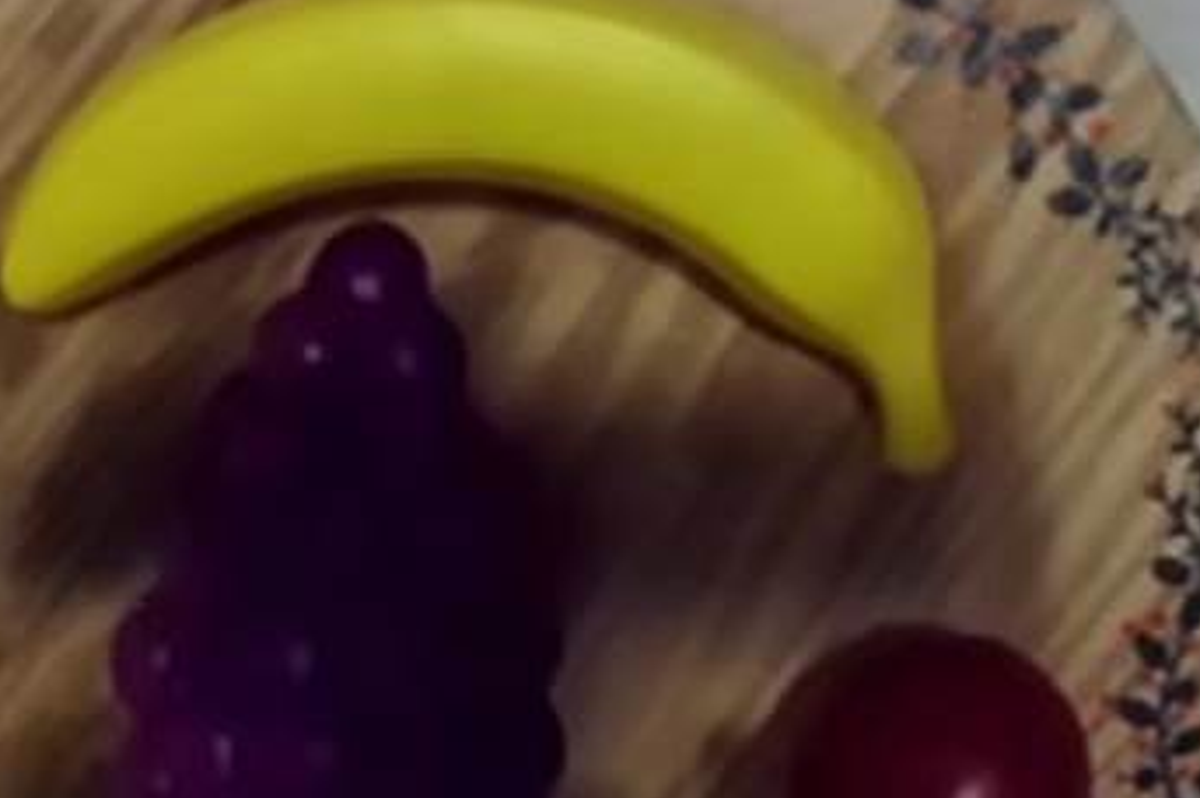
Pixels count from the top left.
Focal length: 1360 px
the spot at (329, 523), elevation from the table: 5 centimeters
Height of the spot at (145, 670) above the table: 5 centimeters
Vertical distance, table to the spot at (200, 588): 5 centimeters
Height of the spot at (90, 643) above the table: 0 centimeters
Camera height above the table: 23 centimeters
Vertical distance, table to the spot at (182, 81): 3 centimeters
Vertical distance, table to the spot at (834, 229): 3 centimeters
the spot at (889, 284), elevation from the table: 3 centimeters
